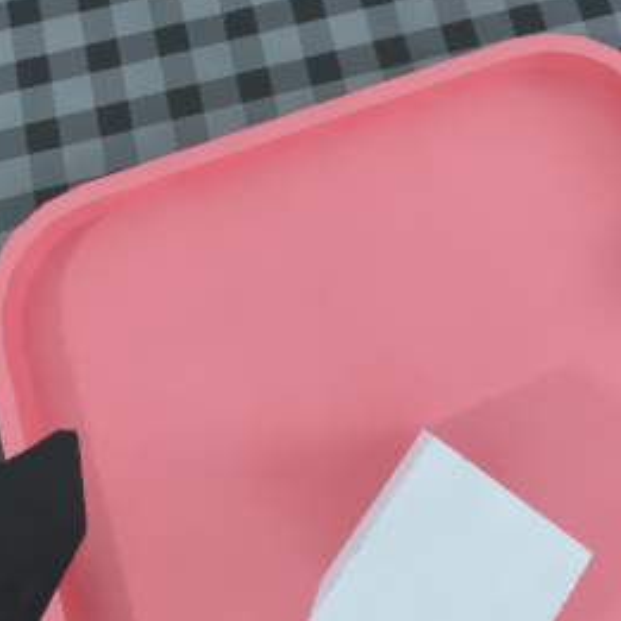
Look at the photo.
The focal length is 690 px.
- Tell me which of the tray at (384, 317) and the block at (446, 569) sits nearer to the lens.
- The block.
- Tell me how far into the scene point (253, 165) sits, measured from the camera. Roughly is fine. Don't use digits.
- Nine inches.
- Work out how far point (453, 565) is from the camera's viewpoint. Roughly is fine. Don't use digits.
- Six inches.
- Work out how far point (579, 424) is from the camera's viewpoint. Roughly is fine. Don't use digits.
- Eight inches.
